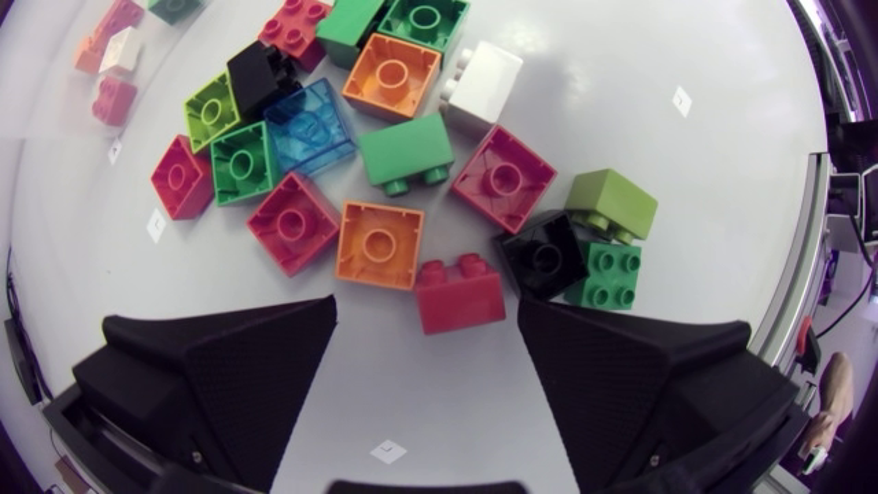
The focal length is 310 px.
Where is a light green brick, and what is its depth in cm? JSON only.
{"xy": [612, 203], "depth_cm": 10.9}
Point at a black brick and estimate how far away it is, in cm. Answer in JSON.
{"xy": [541, 257], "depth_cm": 12.6}
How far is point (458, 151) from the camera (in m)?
0.139
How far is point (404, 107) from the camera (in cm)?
13.0
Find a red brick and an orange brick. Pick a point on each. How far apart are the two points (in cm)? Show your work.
Red brick: pixel (460, 297), depth ≈ 11.1 cm
Orange brick: pixel (380, 246), depth ≈ 12.4 cm
Difference across the image ≈ 3.5 cm
Depth difference = 12.4 - 11.1 = 1.3 cm
Straight-line distance = sqrt(difference across the image^2 + depth difference^2) = sqrt(3.5^2 + 1.3^2) = 3.7 cm
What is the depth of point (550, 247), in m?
0.120
